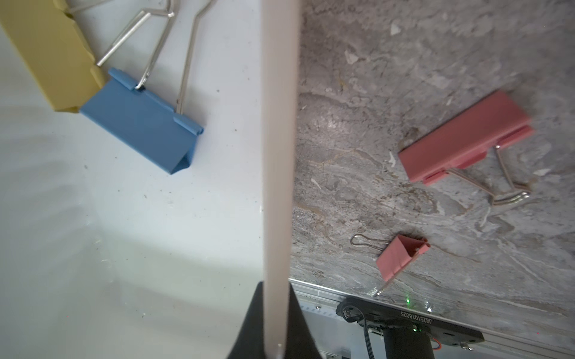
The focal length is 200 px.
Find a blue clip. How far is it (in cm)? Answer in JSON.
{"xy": [132, 114], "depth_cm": 10.6}
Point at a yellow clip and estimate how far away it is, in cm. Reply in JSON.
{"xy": [40, 27], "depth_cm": 9.0}
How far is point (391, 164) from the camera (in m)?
0.134
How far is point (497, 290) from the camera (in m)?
0.215
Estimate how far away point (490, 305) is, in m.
0.239
